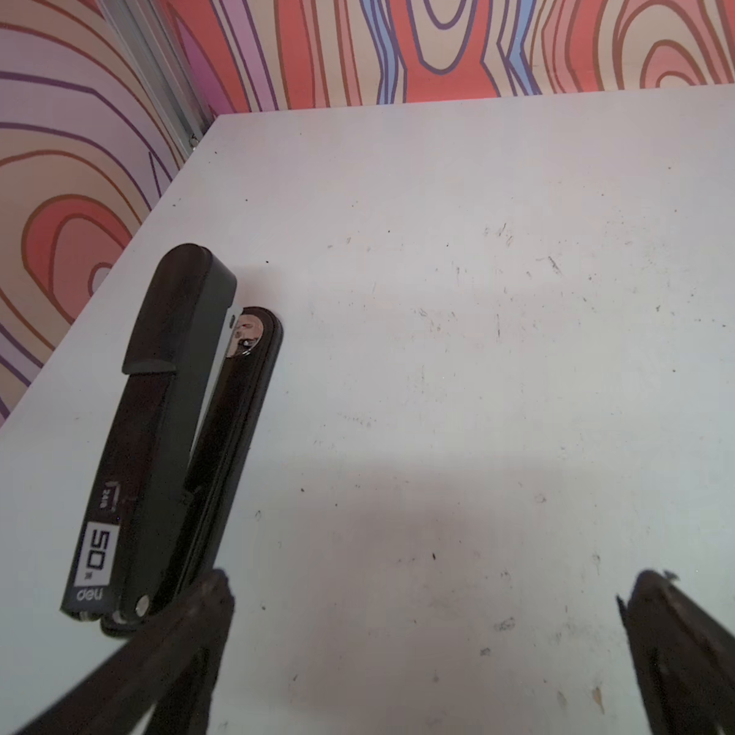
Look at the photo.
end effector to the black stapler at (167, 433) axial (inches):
2.9
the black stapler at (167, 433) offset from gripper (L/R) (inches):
left 4.1
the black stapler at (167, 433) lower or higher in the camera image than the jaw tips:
higher
